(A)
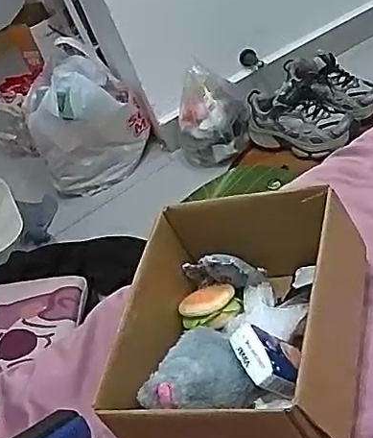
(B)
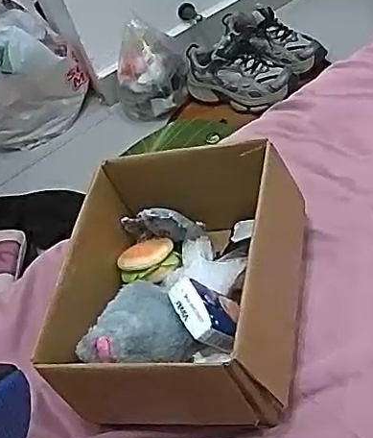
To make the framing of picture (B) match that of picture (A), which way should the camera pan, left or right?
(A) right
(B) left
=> (B) left
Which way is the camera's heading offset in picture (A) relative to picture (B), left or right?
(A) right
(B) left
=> (B) left
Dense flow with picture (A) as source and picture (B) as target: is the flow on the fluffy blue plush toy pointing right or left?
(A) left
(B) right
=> (A) left
